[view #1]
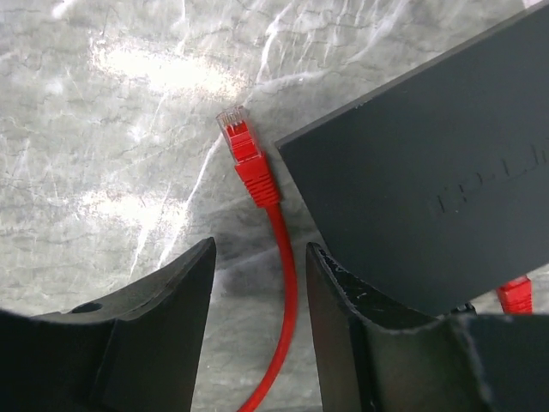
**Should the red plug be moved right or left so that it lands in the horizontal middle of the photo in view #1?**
left

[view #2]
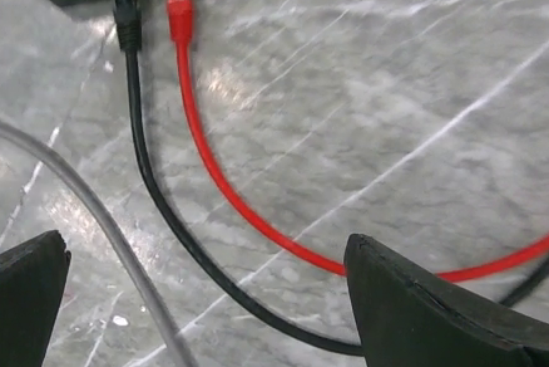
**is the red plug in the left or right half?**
left

